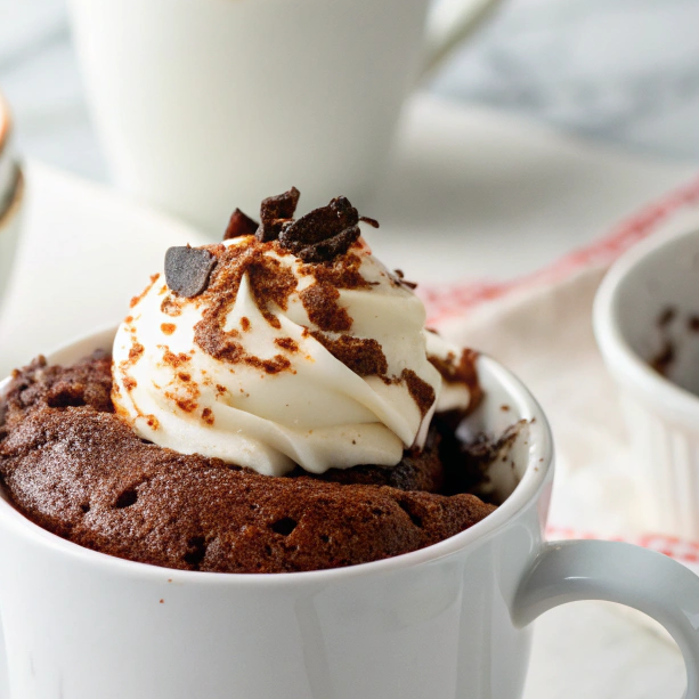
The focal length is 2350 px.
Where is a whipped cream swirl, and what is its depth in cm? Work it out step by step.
Position in the image: (284, 360)
Edge pixels: (116, 354), (460, 368)
Size in the image = √((460 - 116)² + (368 - 354)²) = 344 px
Actual size ≈ 5.3 cm
Depth = focal length × actual size / size in the image = 2350 × 5.3 / 344 = 36.2 cm
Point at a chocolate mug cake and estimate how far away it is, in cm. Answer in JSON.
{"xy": [254, 409], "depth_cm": 36.0}
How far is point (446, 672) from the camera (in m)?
0.35
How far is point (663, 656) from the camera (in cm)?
44.4
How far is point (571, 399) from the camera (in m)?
0.53
